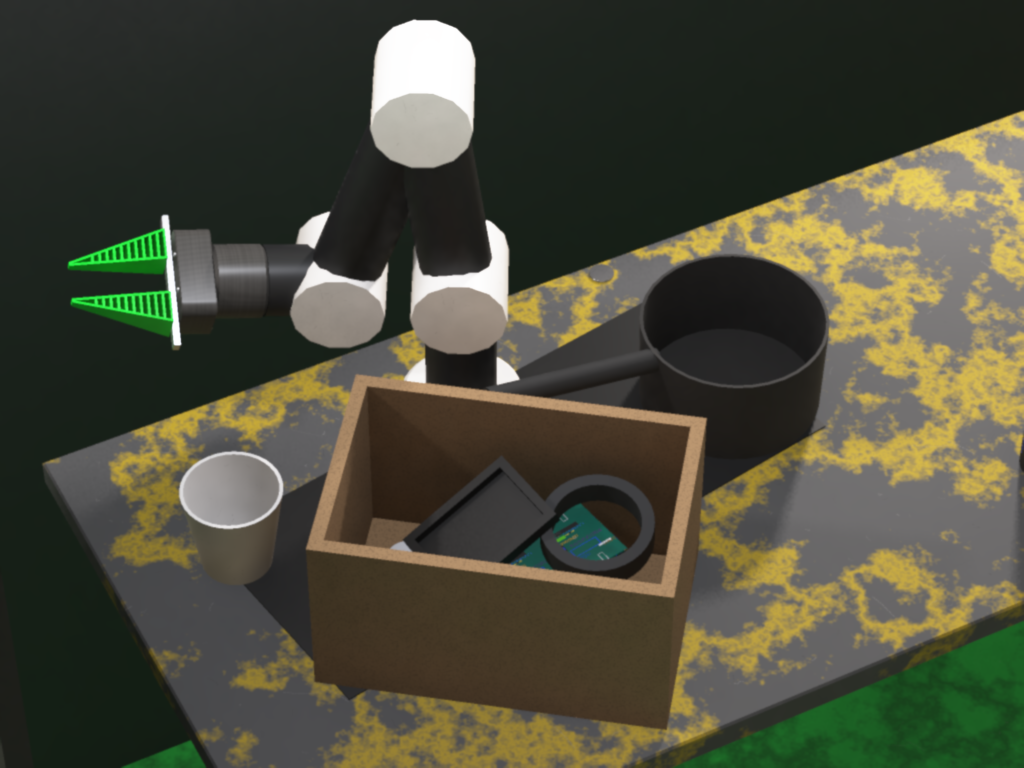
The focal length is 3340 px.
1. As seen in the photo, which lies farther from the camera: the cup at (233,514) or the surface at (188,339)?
the surface at (188,339)
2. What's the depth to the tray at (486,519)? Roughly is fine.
around 2.8 m
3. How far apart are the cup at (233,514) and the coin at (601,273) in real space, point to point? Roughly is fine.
around 0.5 m
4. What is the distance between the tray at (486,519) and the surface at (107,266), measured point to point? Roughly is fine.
around 0.4 m
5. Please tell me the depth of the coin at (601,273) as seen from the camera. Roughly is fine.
around 3.2 m
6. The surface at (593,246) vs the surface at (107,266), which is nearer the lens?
the surface at (107,266)
